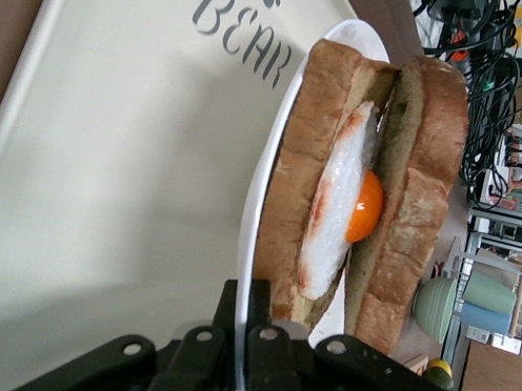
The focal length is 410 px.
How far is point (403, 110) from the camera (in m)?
0.176
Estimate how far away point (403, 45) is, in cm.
45.0
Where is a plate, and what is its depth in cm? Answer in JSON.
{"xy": [354, 34], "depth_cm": 19.4}
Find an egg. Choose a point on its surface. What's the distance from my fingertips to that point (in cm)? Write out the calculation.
Where the fingertips would meet: pixel (246, 303), depth ~ 16.4 cm
Egg: pixel (346, 207), depth ~ 16.6 cm
Ahead = object depth - fingertip depth = 16.6 - 16.4 = 0.2 cm
Right of the fingertips ~ 4.1 cm
Down from the fingertips ~ -3.9 cm
Straight-line distance = sqrt(ahead**2 + right**2 + down**2) = sqrt(0.2**2 + 4.1**2 + (-3.9)**2) = 5.7 cm
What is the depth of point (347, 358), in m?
0.104
